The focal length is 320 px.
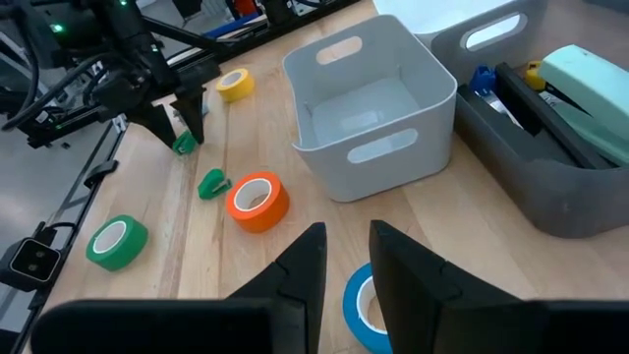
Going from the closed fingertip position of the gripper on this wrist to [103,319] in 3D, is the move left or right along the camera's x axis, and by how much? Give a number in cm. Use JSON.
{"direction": "left", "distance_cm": 3.4}

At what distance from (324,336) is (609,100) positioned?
0.856ft

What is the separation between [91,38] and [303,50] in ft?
0.787

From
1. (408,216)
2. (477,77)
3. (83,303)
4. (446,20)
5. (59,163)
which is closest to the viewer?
(83,303)

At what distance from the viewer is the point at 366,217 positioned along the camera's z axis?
28.9 cm

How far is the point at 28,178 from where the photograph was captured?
2.798 meters

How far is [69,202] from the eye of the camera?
228.1 centimetres

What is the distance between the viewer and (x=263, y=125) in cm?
45.2

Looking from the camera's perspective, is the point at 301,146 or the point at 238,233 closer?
the point at 301,146

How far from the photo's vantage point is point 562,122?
0.234 m

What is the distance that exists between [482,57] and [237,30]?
0.629 metres

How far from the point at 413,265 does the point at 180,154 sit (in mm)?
466

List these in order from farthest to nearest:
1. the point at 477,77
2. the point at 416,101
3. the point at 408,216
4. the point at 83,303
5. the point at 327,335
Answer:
the point at 416,101 → the point at 477,77 → the point at 408,216 → the point at 327,335 → the point at 83,303

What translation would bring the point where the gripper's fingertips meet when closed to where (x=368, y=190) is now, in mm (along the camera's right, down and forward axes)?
(37, -9, 183)

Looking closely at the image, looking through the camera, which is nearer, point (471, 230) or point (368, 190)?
point (471, 230)

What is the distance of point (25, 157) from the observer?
314.0 centimetres

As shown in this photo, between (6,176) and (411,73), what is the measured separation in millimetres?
4009

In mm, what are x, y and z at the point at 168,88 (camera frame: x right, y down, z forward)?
(-195, -121, 420)

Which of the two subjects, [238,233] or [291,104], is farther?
[291,104]

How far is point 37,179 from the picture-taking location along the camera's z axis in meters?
2.737

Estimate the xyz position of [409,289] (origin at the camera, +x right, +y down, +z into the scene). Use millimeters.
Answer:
(21, 25, 71)

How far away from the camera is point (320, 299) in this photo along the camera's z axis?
0.080 meters

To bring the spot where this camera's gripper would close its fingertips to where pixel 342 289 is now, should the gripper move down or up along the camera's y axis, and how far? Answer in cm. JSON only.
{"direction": "down", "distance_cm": 6.9}

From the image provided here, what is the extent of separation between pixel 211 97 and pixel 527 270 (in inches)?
20.92

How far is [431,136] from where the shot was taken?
0.830 feet

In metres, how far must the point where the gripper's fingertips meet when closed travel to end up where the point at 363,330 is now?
0.126

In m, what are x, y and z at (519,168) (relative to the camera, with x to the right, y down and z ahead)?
(0.136, -0.007, 0.211)
